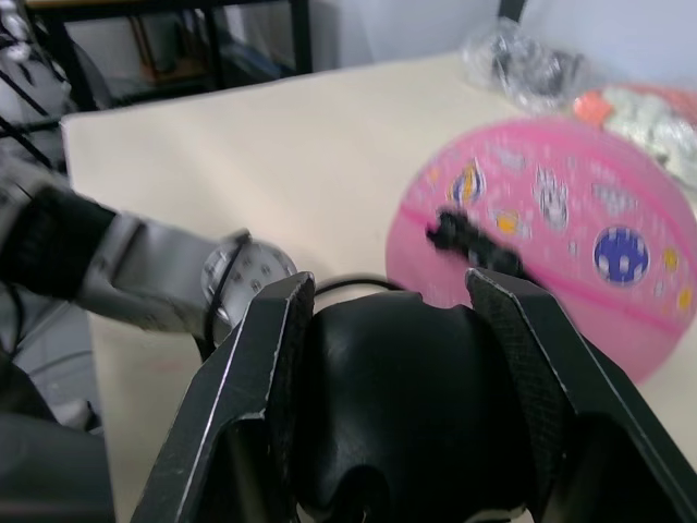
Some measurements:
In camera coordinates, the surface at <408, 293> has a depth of 89 millimetres.
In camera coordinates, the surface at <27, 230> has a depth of 214 millimetres.
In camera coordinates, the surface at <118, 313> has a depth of 244 millimetres.
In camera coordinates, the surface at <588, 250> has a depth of 190 millimetres.
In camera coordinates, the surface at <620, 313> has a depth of 193 millimetres.
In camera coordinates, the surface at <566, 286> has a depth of 190 millimetres.
